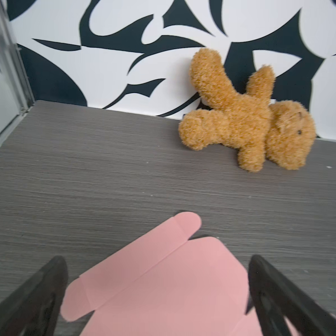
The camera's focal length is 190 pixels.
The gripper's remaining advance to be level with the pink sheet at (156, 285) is 8.4 cm.
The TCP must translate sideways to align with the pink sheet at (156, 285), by 0.3 cm to the right.
